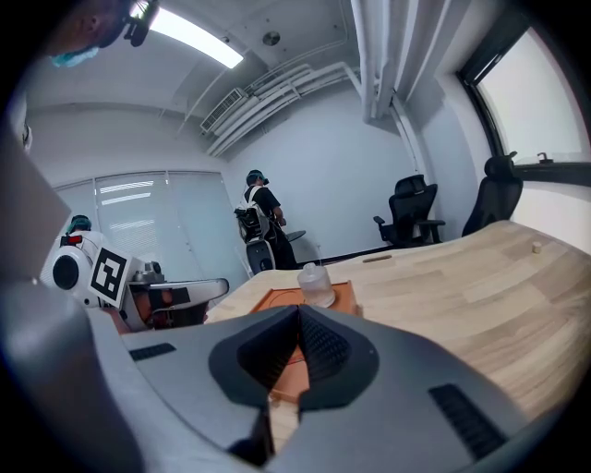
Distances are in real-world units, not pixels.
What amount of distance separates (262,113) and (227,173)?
1381 mm

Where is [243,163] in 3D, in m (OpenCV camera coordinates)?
(-1.068, -1.435, 2.475)

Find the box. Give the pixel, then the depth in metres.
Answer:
[276, 300], 0.362 metres

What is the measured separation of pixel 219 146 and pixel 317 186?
1969 millimetres

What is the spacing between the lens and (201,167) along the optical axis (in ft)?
6.862

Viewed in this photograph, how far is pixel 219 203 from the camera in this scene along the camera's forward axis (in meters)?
2.341

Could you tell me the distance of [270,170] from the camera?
231.4cm

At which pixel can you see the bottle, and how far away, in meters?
[314, 285], 0.271 meters

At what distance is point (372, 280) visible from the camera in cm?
40.4

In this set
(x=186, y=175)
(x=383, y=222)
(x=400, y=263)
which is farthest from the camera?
(x=186, y=175)

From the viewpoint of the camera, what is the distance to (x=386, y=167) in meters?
1.630

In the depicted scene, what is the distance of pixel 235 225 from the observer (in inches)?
100.80

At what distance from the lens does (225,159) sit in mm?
2568

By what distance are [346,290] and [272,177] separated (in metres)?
2.391

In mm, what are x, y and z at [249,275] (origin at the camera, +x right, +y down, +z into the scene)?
(-736, 620, 2051)

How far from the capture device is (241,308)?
1.629 ft

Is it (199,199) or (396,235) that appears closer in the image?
(396,235)

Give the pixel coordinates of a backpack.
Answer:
[262, 222]

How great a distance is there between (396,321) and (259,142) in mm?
2925

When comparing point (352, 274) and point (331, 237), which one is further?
point (331, 237)
